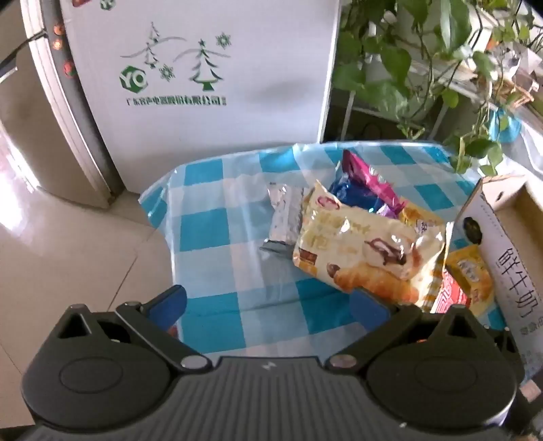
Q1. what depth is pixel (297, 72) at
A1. 29.9cm

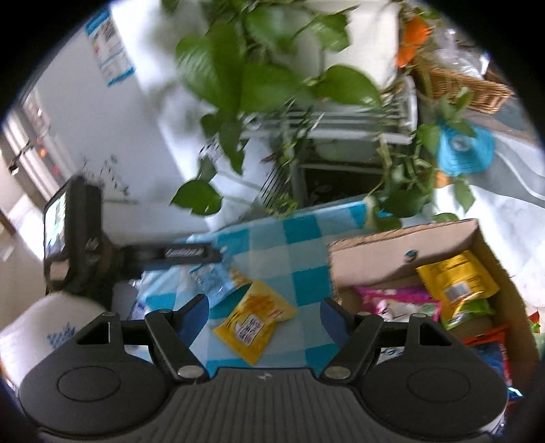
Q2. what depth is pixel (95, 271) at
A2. 15.1cm

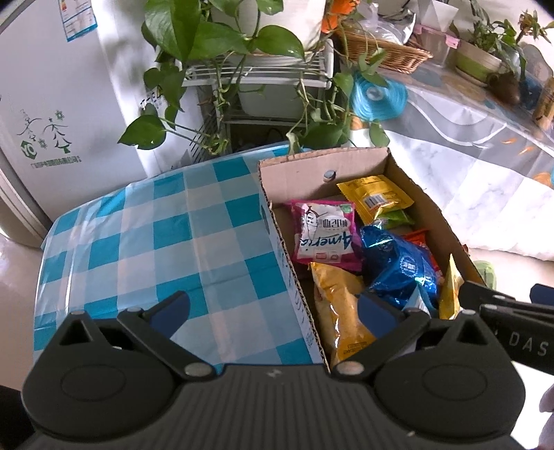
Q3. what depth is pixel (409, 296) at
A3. 19.6cm

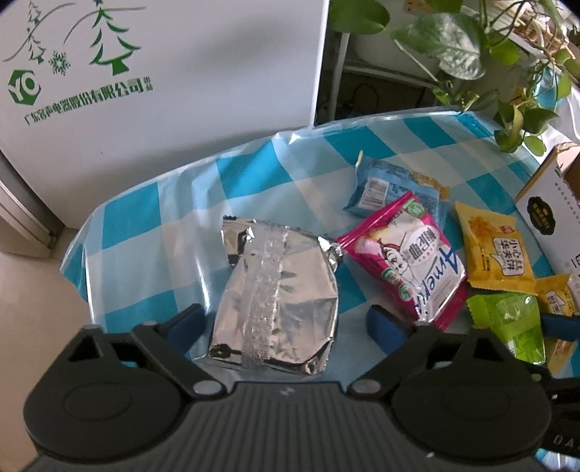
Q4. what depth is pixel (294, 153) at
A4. 23.1cm

